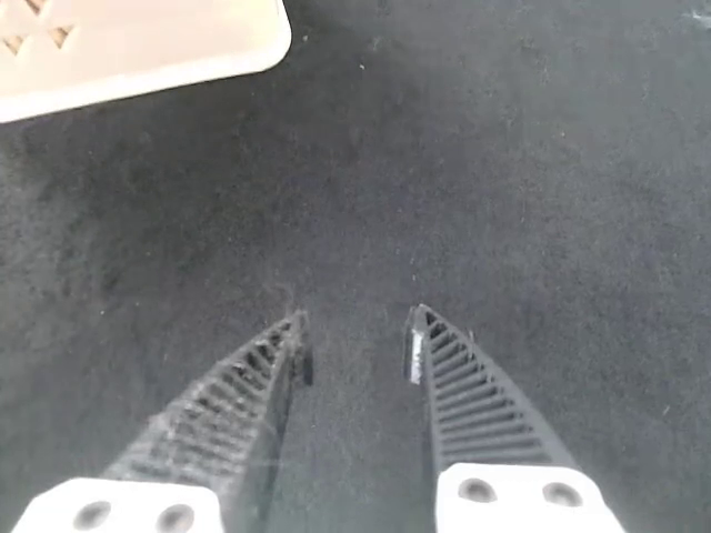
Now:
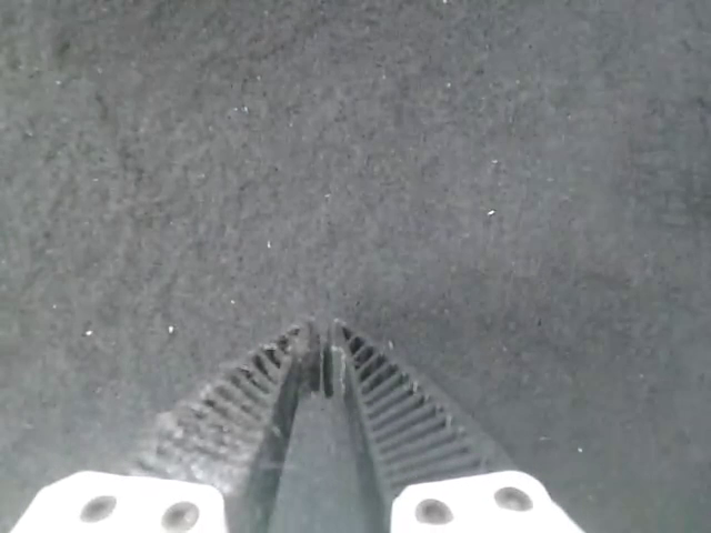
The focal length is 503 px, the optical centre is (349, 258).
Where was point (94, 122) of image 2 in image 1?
[126, 346]
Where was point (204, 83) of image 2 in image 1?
[222, 326]
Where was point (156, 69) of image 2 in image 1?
[185, 309]
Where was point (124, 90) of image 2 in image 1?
[156, 322]
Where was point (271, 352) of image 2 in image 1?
on the gripper
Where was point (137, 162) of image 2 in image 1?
[155, 384]
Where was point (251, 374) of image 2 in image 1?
on the gripper
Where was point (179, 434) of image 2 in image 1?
on the gripper
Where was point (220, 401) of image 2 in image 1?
on the gripper
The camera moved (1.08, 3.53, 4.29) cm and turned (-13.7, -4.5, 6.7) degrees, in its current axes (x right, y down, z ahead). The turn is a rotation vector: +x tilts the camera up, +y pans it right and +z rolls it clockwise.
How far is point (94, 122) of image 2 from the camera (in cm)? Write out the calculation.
Match in image 1: (126, 346)
Lens distortion: small
Without the rotation = (126, 346) rotated by (13.7, 4.5, -6.7) degrees = (180, 246)
Parallax in y = 246 - 122 = 124 px
Pixels from centre = 246 - 258 = -12 px
Depth = (focal length * move down - pixels from centre * move ahead) / parallax = (503 * 3.53 - (-12) * 4.29) / 124 = (1775.59 - (-51.48)) / 124 = 1827.07 / 124 = 14.7 cm
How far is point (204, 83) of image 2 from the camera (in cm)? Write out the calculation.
Match in image 1: (222, 326)
Lens distortion: small
Without the rotation = (222, 326) rotated by (13.7, 4.5, -6.7) degrees = (266, 217)
Parallax in y = 217 - 83 = 134 px
Pixels from centre = 217 - 258 = -41 px
Depth = (focal length * move down - pixels from centre * move ahead) / parallax = (503 * 3.53 - (-41) * 4.29) / 134 = (1775.59 - (-175.89)) / 134 = 1951.48 / 134 = 14.6 cm
